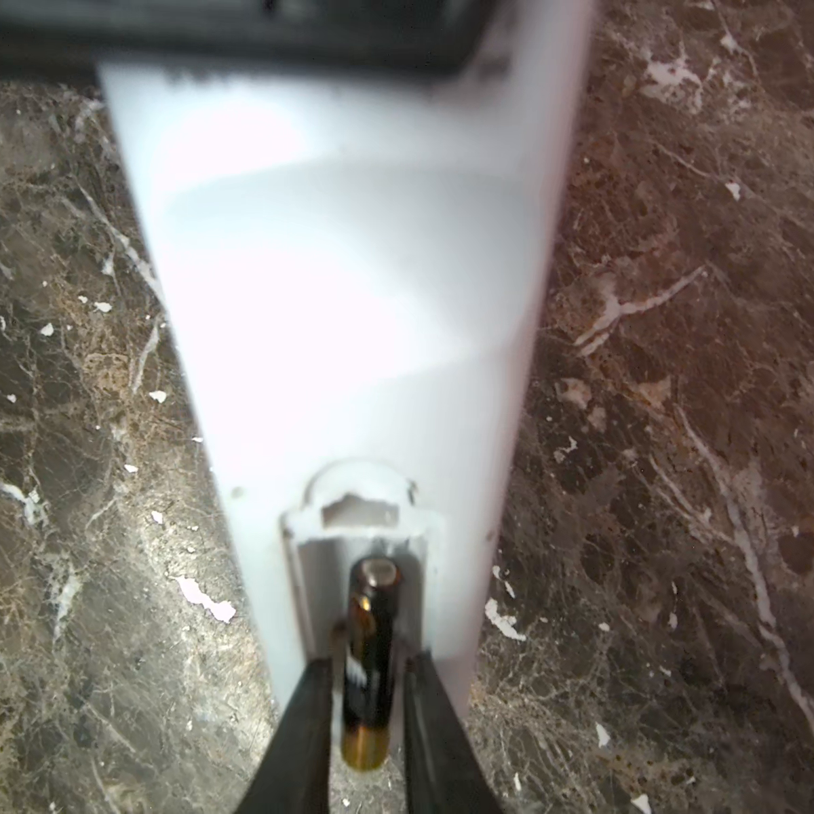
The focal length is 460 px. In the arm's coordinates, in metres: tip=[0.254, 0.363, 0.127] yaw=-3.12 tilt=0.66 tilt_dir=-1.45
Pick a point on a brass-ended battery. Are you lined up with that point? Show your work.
Brass-ended battery: at (378, 578)
Going straight down, the gripper lands at: (361, 683)
Gap right in the image ≈ 0.004 m
Gap up in the image ≈ 0.022 m
Image right, in the arm's axes = (cos(yaw), sin(yaw)) = (cos(-3.12), sin(-3.12)) = (-1.000, -0.022)
Image up, in the arm's axes = (-sin(yaw), cos(yaw)) = (0.022, -1.000)
Move = gap right × image right + gap up × image up = 0.004 × (-1.000, -0.022) + 0.022 × (0.022, -1.000) = (-0.004, -0.022) m
Target = tip + move = (0.254, 0.363) + (-0.004, -0.022) = (0.250, 0.341) m
Length of the move = √((-0.004)² + (-0.022)²) = 0.022 m
Lined up (within 0.02 m)? 0.022 ≥ 0.02, so no
